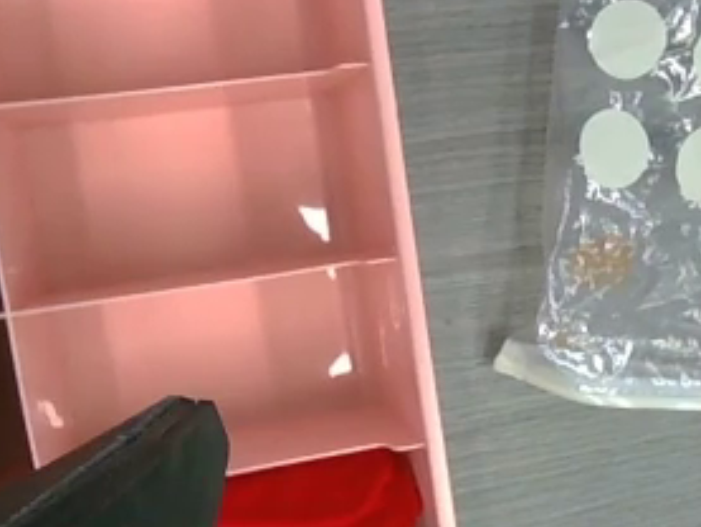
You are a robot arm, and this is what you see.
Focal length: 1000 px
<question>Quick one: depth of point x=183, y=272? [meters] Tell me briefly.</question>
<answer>The distance between the lens and point x=183, y=272 is 0.377 meters.</answer>
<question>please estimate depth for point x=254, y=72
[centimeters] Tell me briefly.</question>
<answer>The distance from the camera to point x=254, y=72 is 37.6 centimeters.</answer>
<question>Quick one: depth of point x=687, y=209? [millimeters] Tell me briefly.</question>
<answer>The camera is separated from point x=687, y=209 by 379 millimeters.</answer>
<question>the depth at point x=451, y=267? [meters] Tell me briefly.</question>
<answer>The z-distance from the camera to point x=451, y=267 is 0.390 meters.</answer>
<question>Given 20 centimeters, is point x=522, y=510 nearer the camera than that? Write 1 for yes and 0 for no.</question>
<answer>0</answer>
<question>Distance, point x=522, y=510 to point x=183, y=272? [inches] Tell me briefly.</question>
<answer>Measured point to point, point x=522, y=510 and point x=183, y=272 are 6.4 inches apart.</answer>
